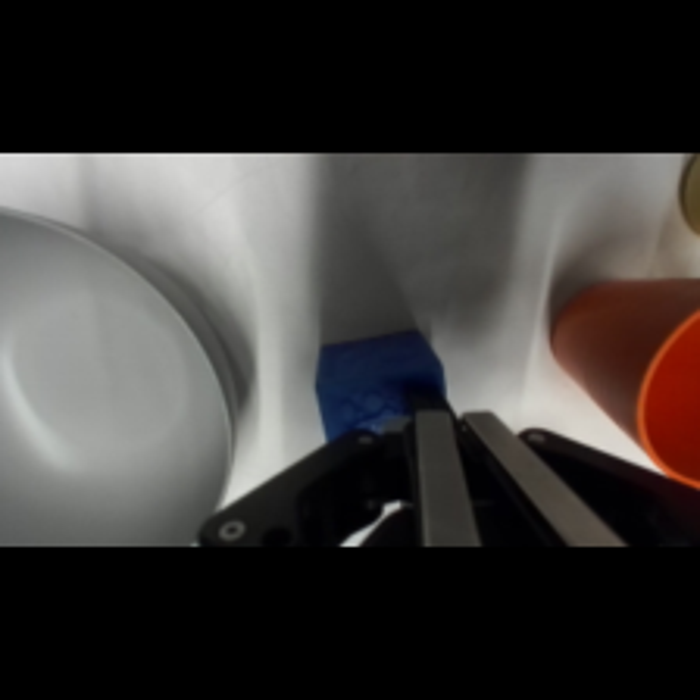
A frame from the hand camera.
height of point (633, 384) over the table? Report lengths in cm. 7.4
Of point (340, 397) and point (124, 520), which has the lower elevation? point (124, 520)
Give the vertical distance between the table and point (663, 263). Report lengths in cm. 0.0
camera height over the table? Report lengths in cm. 20.4
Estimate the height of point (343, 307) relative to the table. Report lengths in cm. 0.0
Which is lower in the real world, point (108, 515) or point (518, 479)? point (108, 515)
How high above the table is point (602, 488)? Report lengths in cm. 12.4
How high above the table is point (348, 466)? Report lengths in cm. 11.4
